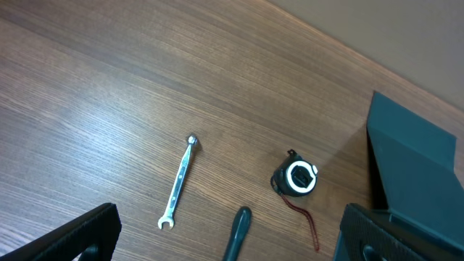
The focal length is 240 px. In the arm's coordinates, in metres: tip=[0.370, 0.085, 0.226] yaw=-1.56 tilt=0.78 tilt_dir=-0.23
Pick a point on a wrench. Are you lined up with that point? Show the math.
Wrench: at (192, 140)
Where the gripper would land, going straight down: (190, 206)
Error right in the image ≈ -0.003 m
Error up in the image ≈ 0.090 m
Image right, in the arm's axes = (cos(yaw), sin(yaw)) = (cos(-1.56), sin(-1.56)) = (0.011, -1.000)
Image up, in the arm's axes = (-sin(yaw), cos(yaw)) = (1.000, 0.011)
Move = error right · image right + error up · image up = -0.003 · (0.011, -1.000) + 0.090 · (1.000, 0.011) = (0.090, 0.004) m
Target = tip + move = (0.370, 0.085) + (0.090, 0.004) = (0.460, 0.089) m
Distance to move = √(0.090² + 0.004²) = 0.090 m
Lined up (within 0.02 m)? 0.090 ≥ 0.02, so no
